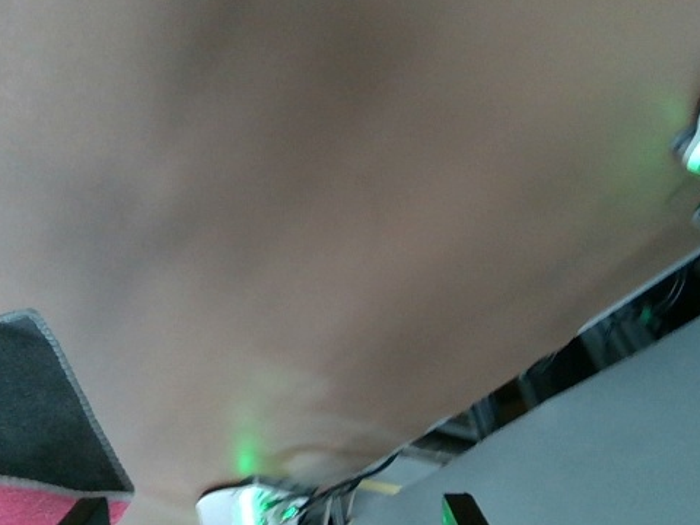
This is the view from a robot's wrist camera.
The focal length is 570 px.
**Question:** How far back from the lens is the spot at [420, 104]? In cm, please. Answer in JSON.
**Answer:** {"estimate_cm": 51.6}

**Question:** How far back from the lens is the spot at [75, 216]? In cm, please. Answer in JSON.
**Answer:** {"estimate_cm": 54.3}

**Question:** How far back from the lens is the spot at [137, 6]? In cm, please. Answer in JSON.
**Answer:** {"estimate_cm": 41.9}

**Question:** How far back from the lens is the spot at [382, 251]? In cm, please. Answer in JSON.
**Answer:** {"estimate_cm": 64.3}

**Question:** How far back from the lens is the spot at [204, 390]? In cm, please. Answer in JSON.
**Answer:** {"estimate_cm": 80.4}

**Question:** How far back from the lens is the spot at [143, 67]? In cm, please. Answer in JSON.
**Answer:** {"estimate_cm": 45.1}

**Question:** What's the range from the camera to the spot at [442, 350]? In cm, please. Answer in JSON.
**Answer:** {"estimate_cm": 81.6}

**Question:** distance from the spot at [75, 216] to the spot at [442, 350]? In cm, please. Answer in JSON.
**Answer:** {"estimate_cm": 51.7}

